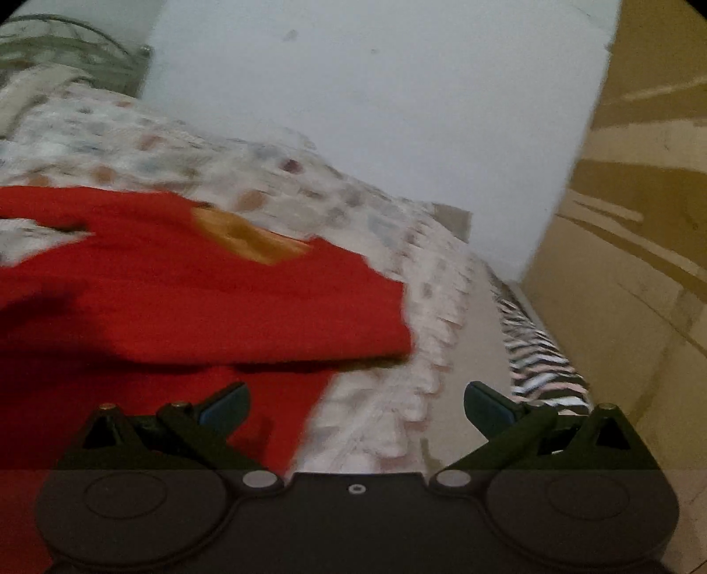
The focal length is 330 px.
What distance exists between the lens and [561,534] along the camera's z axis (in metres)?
0.034

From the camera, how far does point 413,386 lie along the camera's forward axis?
0.304 m

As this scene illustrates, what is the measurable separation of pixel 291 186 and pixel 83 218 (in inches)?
14.16

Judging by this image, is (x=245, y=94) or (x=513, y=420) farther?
(x=245, y=94)

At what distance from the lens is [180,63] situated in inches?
48.93

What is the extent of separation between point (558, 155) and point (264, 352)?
146.7cm

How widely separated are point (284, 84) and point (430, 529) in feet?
5.329

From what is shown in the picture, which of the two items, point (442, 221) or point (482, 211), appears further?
point (482, 211)

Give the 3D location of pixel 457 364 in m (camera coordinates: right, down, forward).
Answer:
(0.115, 0.068, 0.366)

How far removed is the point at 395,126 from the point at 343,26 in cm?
56.3

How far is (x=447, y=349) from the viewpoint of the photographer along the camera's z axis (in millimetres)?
380

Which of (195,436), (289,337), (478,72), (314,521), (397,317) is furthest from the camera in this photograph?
(478,72)

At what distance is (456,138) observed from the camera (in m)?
1.216

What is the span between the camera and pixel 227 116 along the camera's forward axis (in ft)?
4.392

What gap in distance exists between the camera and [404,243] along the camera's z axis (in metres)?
0.552

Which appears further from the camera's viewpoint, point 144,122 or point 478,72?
point 478,72

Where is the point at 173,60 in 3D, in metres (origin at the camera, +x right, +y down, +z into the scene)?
(-1.018, -1.356, 1.238)

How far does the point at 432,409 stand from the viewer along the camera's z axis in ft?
0.940

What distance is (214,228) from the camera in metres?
0.378

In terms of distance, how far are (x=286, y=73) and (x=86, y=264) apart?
140.6cm

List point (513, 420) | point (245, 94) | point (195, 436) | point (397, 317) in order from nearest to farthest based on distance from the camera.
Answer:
1. point (195, 436)
2. point (513, 420)
3. point (397, 317)
4. point (245, 94)

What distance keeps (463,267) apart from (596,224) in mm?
682

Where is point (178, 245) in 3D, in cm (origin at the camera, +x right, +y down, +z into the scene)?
(-20.3, -6.7, 33.2)
